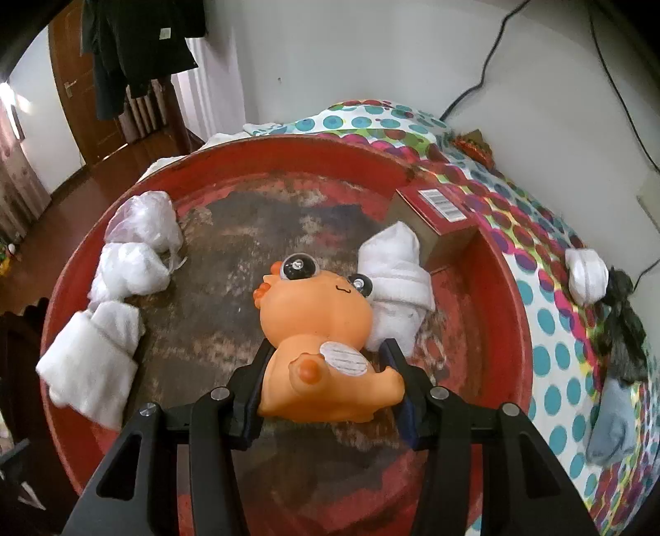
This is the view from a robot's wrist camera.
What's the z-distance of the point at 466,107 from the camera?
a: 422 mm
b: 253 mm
b
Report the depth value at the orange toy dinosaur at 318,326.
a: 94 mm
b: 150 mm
a
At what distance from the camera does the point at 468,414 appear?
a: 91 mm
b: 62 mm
b
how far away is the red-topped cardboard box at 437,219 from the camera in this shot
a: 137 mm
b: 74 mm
a
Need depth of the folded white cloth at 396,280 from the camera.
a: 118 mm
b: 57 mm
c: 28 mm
a
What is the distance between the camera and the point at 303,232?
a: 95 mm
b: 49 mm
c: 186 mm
c
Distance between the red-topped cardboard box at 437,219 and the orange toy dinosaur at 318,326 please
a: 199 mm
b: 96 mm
b
